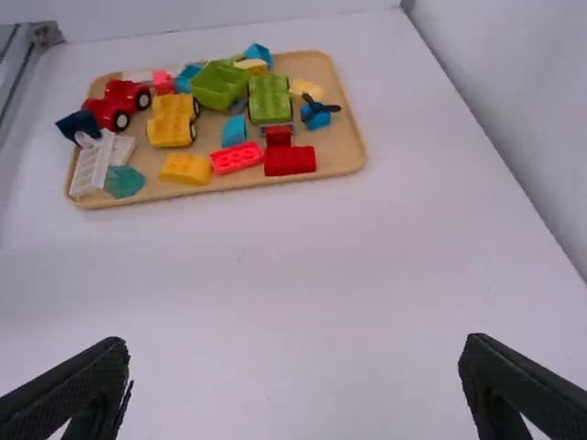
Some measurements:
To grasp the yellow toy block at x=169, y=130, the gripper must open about 0.06m.
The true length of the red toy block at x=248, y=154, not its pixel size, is 0.06m.
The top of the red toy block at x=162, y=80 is 0.03m above the table.
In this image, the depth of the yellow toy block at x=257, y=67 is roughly 0.54m.
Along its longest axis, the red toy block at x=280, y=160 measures 0.06m.
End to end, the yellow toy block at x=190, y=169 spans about 0.06m.
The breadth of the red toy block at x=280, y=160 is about 0.03m.
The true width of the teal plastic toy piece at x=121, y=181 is 0.04m.
